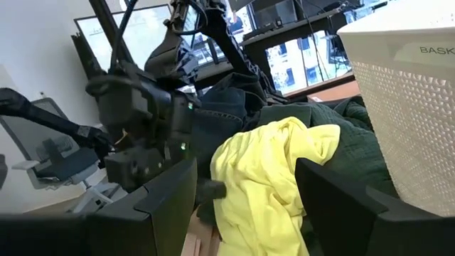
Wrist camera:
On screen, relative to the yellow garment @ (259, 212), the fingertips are higher.
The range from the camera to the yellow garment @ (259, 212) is 0.26 m.
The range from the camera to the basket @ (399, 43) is 0.12 m.
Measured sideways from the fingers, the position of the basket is 0.08 m right.
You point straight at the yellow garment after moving 0.03 m right and 0.13 m down.
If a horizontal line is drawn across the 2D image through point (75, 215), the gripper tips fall above it.
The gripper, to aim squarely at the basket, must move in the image up.
